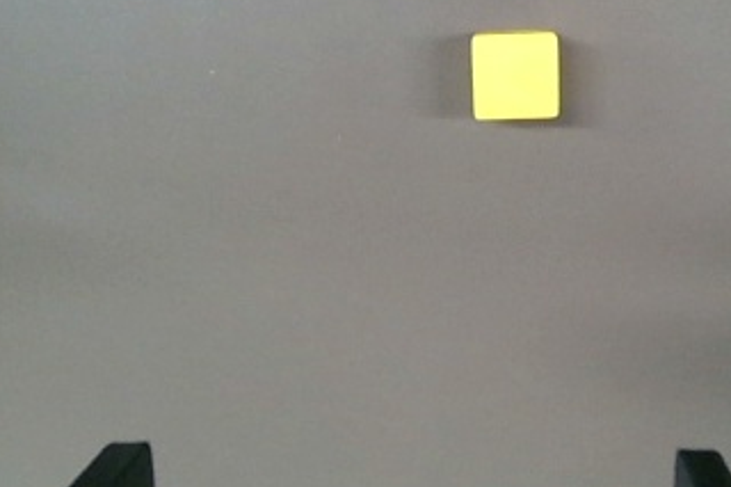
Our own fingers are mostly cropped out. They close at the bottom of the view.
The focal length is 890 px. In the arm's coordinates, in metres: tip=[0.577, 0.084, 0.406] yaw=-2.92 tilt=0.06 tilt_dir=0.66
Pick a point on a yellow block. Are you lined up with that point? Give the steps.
Yellow block: at (512, 65)
Where the gripper would land: (490, 153)
Offset right in the picture: about 0.015 m
Offset up in the picture: about 0.059 m
Picture right, in the arm's axes = (cos(yaw), sin(yaw)) = (cos(-2.92), sin(-2.92)) = (-0.976, -0.220)
Picture up, in the arm's axes = (-sin(yaw), cos(yaw)) = (0.220, -0.976)
Move = offset right * picture right + offset up * picture up = 0.015 * (-0.976, -0.220) + 0.059 * (0.220, -0.976) = (-0.002, -0.061) m
New position = tip + move = (0.577, 0.084) + (-0.002, -0.061) = (0.575, 0.023) m
Distance to move = sqrt((-0.002)^2 + (-0.061)^2) = 0.061 m
Lined up (within 0.02 m)? 0.061 >= 0.02, so no
